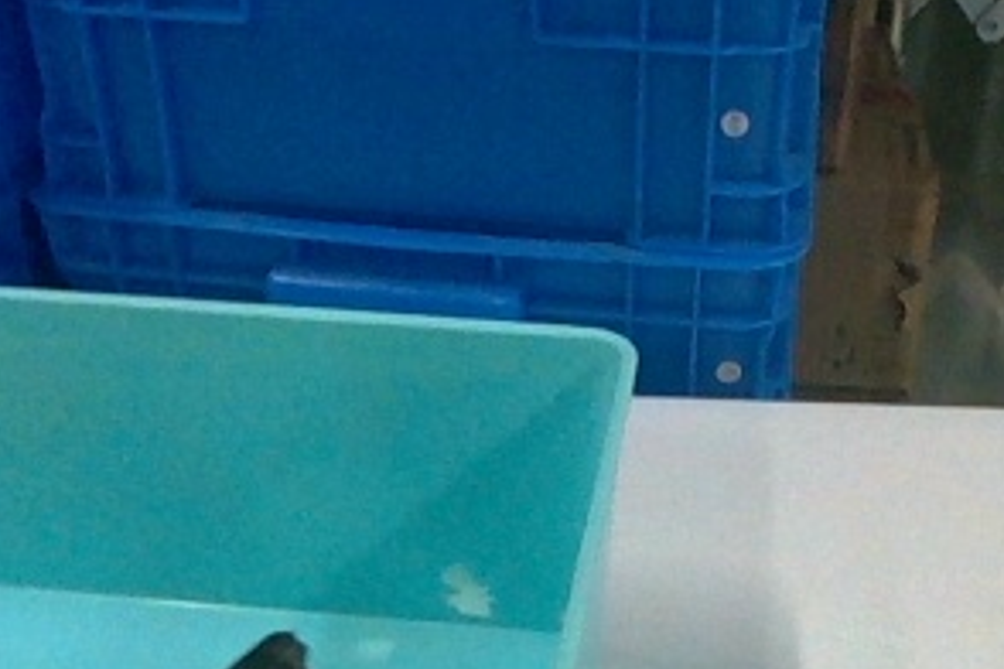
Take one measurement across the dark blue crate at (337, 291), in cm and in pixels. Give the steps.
Physical size ≈ 30.6 cm
Edge pixels: (61, 272), (793, 325)
Apparent size = √((793 - 61)² + (325 - 272)²) = 734 px
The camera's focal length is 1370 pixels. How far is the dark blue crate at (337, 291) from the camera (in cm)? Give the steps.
Depth = focal length × physical size / apparent size = 1370 × 30.6 / 734 = 57.1 cm
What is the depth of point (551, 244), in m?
0.541
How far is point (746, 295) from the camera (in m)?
0.546
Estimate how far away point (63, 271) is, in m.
0.573
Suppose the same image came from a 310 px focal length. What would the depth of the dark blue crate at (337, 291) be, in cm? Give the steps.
Depth = focal length × physical size / apparent size = 310 × 30.6 / 734 = 12.9 cm
